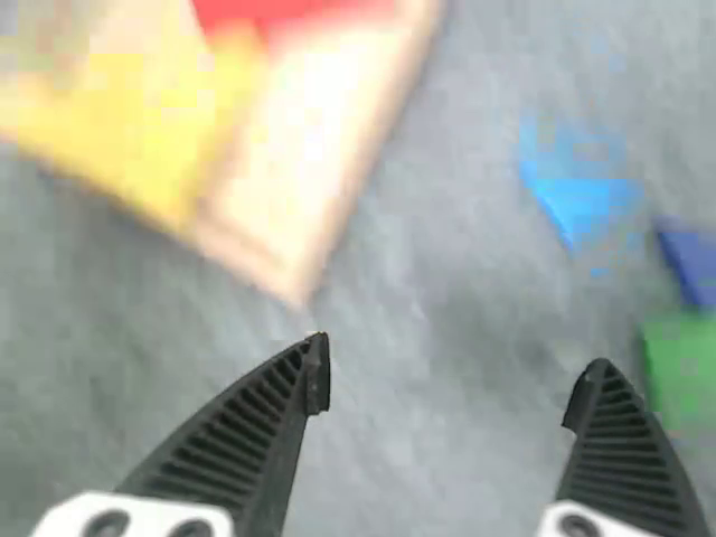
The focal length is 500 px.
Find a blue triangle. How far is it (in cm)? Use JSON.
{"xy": [689, 248], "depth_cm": 18.8}
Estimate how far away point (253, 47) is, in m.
0.180
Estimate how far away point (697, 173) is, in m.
0.195
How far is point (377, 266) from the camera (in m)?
0.190
